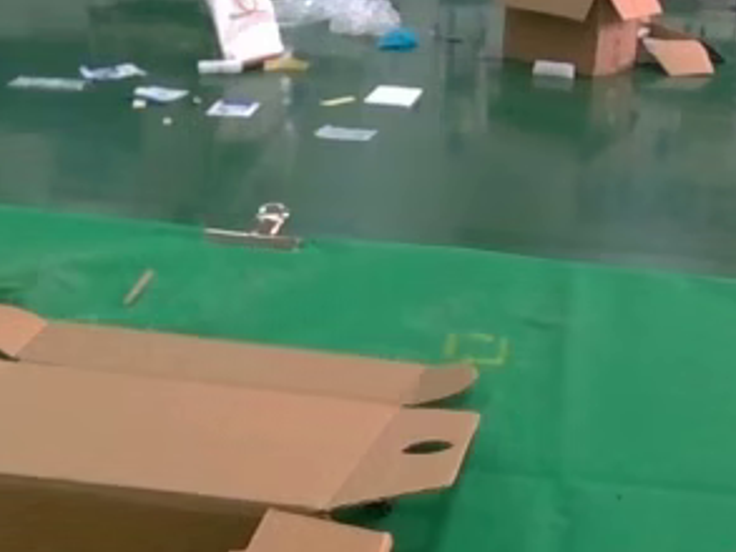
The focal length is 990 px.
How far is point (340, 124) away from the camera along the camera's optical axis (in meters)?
3.443

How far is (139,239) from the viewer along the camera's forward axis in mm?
788

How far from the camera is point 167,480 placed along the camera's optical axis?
1.415ft

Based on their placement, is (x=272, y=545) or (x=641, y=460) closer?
(x=272, y=545)

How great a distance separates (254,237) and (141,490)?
1.268 feet

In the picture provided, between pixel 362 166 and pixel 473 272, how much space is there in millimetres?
2394

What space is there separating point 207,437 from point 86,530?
8.1 cm

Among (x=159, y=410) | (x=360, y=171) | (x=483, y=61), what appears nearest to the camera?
(x=159, y=410)

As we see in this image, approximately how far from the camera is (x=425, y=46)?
14.290 feet

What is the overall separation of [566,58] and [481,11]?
1024 mm

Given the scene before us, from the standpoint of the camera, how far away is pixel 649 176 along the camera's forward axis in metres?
3.062

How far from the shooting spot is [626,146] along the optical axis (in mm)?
3294

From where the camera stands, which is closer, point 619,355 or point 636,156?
point 619,355

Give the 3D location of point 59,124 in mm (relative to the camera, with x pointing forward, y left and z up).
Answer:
(3367, 985, 494)

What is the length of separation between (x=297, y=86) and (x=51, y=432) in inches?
134.89

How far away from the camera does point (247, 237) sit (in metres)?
0.787

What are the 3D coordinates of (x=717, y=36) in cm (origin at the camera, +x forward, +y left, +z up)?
(459.6, -169.8, 117.5)

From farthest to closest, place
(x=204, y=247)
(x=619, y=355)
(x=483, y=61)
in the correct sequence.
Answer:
(x=483, y=61) > (x=204, y=247) > (x=619, y=355)

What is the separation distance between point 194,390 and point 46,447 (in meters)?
0.115

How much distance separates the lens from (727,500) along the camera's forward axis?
1.589 feet

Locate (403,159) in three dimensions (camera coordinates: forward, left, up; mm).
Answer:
(3171, -118, 374)

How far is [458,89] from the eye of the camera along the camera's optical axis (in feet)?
12.530
